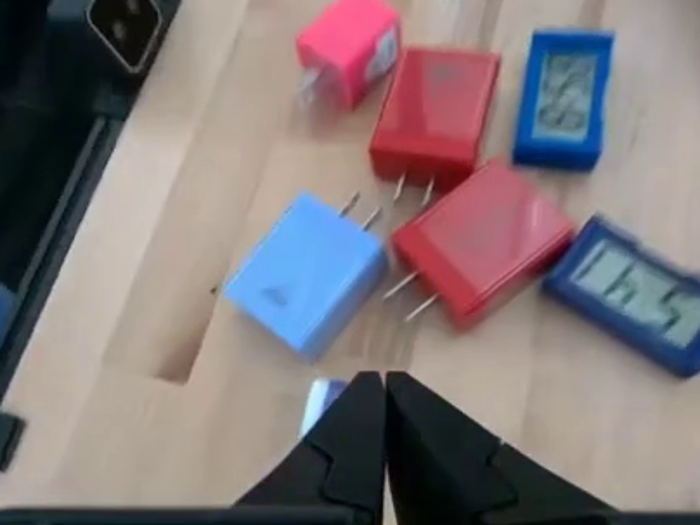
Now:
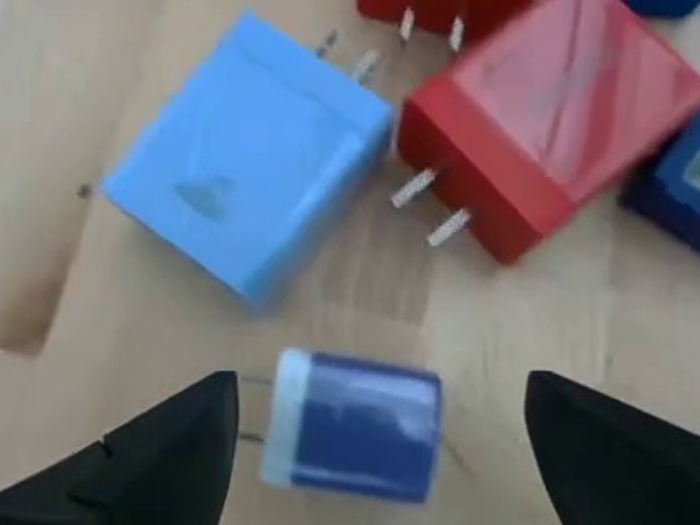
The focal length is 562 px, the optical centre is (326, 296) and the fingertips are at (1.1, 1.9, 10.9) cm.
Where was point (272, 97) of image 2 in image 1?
[315, 240]
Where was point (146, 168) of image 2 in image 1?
[247, 279]
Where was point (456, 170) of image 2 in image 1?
[423, 277]
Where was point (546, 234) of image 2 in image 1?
[477, 315]
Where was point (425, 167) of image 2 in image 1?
[410, 273]
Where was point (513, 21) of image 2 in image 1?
[457, 189]
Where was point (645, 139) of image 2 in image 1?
[530, 259]
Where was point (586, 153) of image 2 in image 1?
[496, 267]
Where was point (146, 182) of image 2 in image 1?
[247, 287]
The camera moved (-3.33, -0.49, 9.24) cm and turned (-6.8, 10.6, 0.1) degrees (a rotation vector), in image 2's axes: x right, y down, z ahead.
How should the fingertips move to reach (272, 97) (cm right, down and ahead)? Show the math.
Same point in image 1: (315, 240)
Lens distortion: small
With the camera's turn undone = (315, 240) rotated by (6.8, -10.6, -0.1) degrees = (208, 169)
Disparity in y = 169 − 97 = 72 px
Pixels from centre = 169 − 296 = -127 px
Depth = (focal length × move down − pixels from centre × move ahead) / disparity = (562 × (-0.49) − (-127) × 9.24) / 72 = (-275.38 − (-1173.48)) / 72 = 898.1 / 72 = 12.5 cm
Right of the camera = (x − centre x) × depth / focal length = (272 − 326) × 12.5 / 562 = -1.2 cm
Down from the camera = (y − centre y) × depth / focal length = (97 − 296) × 12.5 / 562 = -4.4 cm
From the fingertips = (right, down, depth) − fingertips = (-1.2, -4.4, 12.5) − (1.1, 1.9, 10.9) = (-2.3, -6.3, 1.6) cm
If I closed now, would that point be between the fingertips? no
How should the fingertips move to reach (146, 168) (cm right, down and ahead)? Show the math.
Same point in image 1: (247, 279)
Lens distortion: small
With the camera's turn undone = (247, 279) rotated by (6.8, -10.6, -0.1) degrees = (135, 209)
Disparity in y = 209 − 168 = 41 px
Pixels from centre = 209 − 296 = -87 px
Depth = (focal length × move down − pixels from centre × move ahead) / disparity = (562 × (-0.49) − (-87) × 9.24) / 41 = (-275.38 − (-803.88)) / 41 = 528.5 / 41 = 12.9 cm
Right of the camera = (x − centre x) × depth / focal length = (146 − 326) × 12.9 / 562 = -4.1 cm
Down from the camera = (y − centre y) × depth / focal length = (168 − 296) × 12.9 / 562 = -2.9 cm
From the fingertips = (right, down, depth) − fingertips = (-4.1, -2.9, 12.9) − (1.1, 1.9, 10.9) = (-5.2, -4.8, 2.0) cm
If I closed now, would that point be between the fingertips? no
